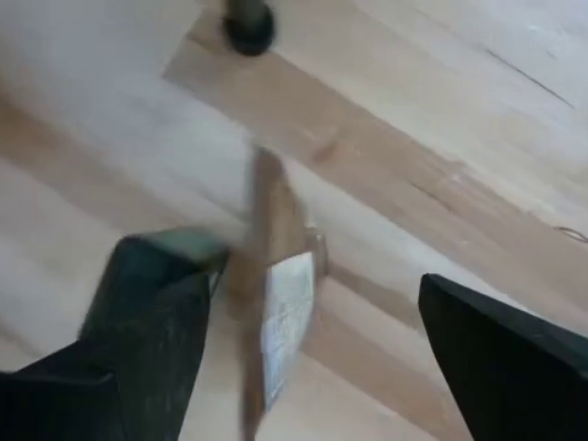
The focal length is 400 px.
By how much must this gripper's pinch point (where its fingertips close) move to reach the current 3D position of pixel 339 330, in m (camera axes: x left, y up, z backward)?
(-0.019, -0.042, -0.110)

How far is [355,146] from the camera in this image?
0.217 m

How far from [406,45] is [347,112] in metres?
0.048

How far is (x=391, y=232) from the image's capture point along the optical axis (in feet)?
0.717

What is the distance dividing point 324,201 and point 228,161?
5.7 cm

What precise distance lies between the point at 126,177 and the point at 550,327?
0.670 ft

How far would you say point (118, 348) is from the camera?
0.064m

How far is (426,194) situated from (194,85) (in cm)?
14.1

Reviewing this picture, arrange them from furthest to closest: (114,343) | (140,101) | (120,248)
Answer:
1. (140,101)
2. (120,248)
3. (114,343)

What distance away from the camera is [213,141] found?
0.216 m

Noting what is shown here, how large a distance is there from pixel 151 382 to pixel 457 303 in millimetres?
65

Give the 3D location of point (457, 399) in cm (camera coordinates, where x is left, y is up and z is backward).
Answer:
(-3.7, -4.1, -9.1)

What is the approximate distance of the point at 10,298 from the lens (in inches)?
8.53

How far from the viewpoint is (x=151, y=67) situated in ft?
0.705

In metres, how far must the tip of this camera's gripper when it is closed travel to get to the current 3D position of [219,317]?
0.124

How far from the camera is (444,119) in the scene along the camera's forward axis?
21.8 centimetres

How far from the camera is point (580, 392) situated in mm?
58

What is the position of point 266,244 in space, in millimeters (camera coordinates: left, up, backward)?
(15, -13, -218)

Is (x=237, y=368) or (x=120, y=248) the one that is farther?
(x=237, y=368)

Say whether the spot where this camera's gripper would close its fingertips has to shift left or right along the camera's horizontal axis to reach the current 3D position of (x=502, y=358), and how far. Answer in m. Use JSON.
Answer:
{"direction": "right", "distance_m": 0.032}

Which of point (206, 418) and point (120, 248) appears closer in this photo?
point (120, 248)

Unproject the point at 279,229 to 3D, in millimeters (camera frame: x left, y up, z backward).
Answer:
(8, -5, -217)

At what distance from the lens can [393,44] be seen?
21.6cm

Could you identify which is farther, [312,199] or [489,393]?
[312,199]

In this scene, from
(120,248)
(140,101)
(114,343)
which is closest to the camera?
(114,343)

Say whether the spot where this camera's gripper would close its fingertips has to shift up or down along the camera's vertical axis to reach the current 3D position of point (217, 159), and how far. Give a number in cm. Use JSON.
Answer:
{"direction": "up", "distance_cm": 5.2}

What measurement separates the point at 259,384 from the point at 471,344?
0.525 ft
